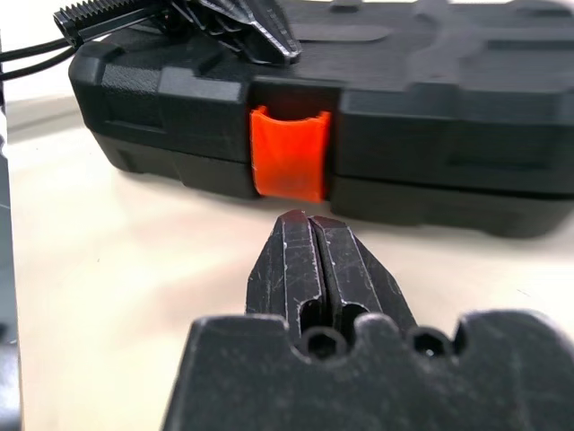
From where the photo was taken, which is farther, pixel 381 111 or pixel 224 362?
pixel 381 111

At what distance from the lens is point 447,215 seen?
13.8cm

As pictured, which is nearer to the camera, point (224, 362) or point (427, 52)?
point (224, 362)

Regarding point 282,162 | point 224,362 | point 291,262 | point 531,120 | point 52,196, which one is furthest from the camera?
point 52,196

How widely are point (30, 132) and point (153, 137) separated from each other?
0.124 metres

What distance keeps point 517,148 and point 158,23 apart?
0.160m

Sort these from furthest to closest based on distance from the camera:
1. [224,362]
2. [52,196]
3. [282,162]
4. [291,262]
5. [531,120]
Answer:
[52,196]
[282,162]
[531,120]
[291,262]
[224,362]

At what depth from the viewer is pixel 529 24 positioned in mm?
151

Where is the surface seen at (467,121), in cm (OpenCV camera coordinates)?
(5.8, -2.8, 10.9)

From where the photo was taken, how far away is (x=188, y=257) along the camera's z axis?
0.477 ft

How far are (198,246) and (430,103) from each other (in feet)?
0.336

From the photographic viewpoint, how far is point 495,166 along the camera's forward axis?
117 millimetres

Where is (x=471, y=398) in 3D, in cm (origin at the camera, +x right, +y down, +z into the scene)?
(2.2, 2.2, 4.1)

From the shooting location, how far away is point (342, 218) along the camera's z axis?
0.152m

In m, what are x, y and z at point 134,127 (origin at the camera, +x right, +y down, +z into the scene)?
(-0.065, -0.038, 0.157)

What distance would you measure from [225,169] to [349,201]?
54mm

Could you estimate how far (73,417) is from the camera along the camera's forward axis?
0.345 feet

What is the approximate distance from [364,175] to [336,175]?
0.011m

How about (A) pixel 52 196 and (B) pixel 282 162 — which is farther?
(A) pixel 52 196

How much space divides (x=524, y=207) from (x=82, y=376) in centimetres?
16.1

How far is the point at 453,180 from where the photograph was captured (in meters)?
0.124

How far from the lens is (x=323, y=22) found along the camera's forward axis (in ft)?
0.564

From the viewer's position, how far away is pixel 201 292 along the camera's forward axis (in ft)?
0.439
